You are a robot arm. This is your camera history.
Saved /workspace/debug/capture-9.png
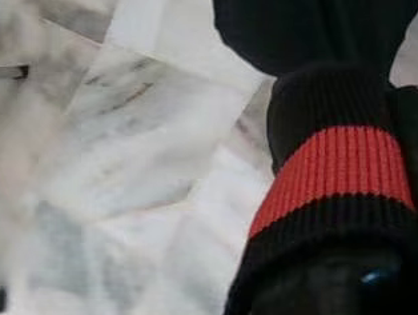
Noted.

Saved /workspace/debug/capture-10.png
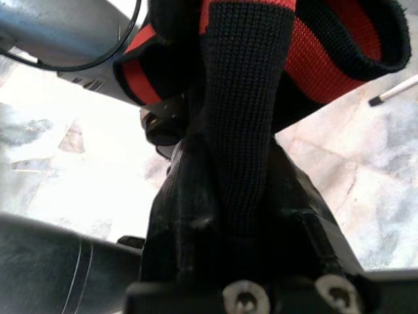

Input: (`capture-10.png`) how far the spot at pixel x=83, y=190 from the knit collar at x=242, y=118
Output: Just about 873mm.
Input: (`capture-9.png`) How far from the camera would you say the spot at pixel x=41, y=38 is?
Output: Maybe 1107mm.
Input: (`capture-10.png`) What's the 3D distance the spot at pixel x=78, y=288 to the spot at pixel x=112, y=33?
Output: roughly 239mm
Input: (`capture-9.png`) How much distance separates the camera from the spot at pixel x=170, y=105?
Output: I'd say 922mm.
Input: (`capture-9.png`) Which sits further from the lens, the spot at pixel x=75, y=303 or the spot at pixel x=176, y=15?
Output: The farther one is the spot at pixel x=176, y=15.
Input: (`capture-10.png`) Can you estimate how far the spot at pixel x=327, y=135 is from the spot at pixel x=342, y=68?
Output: Around 802mm.
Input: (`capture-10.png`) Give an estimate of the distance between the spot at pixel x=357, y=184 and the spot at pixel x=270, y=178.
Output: roughly 801mm
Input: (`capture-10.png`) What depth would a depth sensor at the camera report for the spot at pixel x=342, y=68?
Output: The spot at pixel x=342, y=68 sits about 67mm away.
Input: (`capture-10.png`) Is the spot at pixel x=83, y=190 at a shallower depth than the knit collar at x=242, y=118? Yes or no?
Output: no
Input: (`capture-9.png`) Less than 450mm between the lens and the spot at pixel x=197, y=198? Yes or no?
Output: no
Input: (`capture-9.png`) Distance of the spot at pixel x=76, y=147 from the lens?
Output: That's 959mm.
